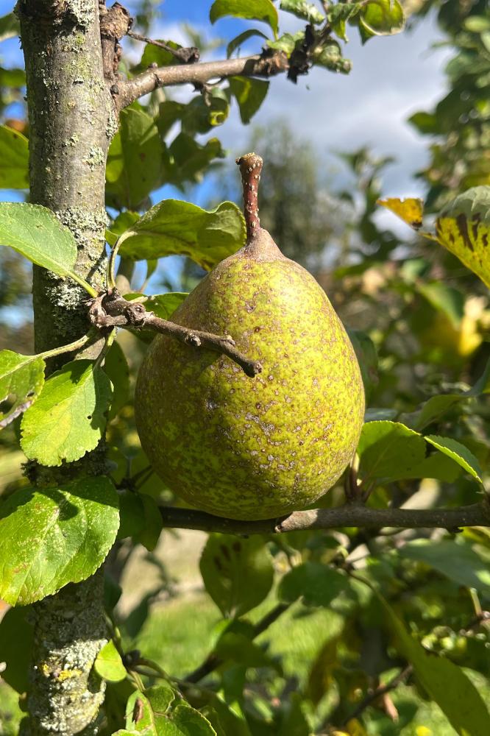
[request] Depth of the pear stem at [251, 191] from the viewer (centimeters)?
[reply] 29.6
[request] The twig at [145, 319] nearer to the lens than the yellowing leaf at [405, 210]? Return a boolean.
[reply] True
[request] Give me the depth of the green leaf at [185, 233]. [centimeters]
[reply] 31.2
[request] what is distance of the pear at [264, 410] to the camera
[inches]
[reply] 10.9
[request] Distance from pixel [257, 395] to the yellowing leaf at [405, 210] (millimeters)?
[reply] 130
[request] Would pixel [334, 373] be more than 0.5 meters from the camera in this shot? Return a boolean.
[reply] False
